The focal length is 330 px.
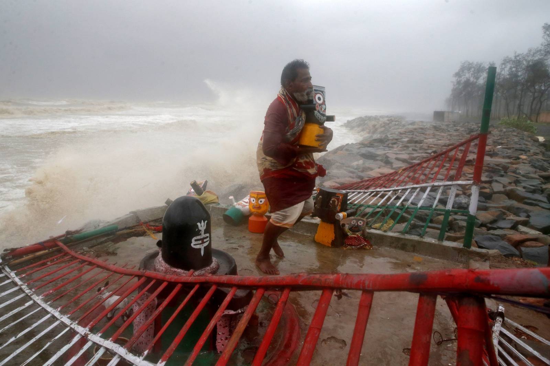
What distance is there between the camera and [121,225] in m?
4.66

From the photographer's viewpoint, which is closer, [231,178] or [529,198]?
[529,198]

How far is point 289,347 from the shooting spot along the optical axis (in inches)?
82.6

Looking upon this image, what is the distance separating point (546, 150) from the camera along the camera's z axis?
1446 centimetres

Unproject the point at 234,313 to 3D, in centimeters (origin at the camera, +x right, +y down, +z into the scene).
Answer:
(-25, 82, 206)

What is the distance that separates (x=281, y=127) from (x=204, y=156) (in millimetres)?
11409

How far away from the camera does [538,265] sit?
397 cm

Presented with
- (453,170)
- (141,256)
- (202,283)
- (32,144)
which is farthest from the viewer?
(32,144)

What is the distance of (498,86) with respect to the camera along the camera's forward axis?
32.8 meters

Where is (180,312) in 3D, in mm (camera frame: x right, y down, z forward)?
(-699, 965, 2428)

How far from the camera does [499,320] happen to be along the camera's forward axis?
2.10 metres

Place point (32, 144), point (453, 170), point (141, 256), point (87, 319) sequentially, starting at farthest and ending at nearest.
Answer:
point (32, 144) → point (453, 170) → point (141, 256) → point (87, 319)

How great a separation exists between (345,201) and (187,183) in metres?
8.57

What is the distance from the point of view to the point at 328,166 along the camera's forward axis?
11.7m

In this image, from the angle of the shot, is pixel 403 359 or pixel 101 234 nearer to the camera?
pixel 403 359

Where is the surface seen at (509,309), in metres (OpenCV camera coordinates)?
(1.89, 1.02, 2.63)

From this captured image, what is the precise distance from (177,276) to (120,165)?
11.2 m

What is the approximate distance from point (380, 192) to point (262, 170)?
2586 millimetres

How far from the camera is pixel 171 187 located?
1084 cm

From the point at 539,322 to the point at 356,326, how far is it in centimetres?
230

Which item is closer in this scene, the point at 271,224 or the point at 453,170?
the point at 271,224

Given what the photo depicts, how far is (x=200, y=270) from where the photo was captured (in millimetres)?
2330

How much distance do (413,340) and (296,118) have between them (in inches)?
82.2
